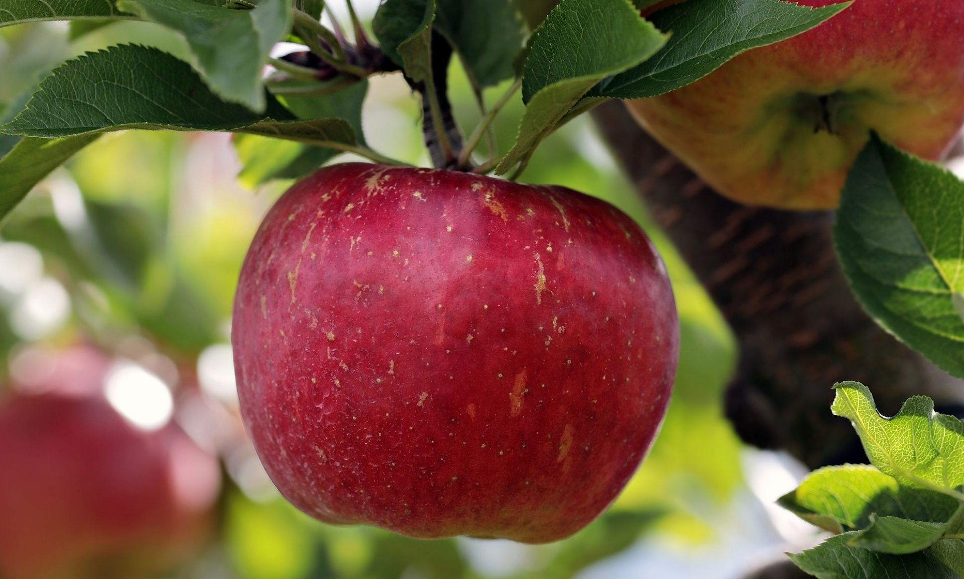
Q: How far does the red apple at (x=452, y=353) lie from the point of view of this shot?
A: roughly 24.8 cm
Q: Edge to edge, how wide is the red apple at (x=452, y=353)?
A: roughly 7.8 cm
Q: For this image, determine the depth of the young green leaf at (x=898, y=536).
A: roughly 23.3 cm
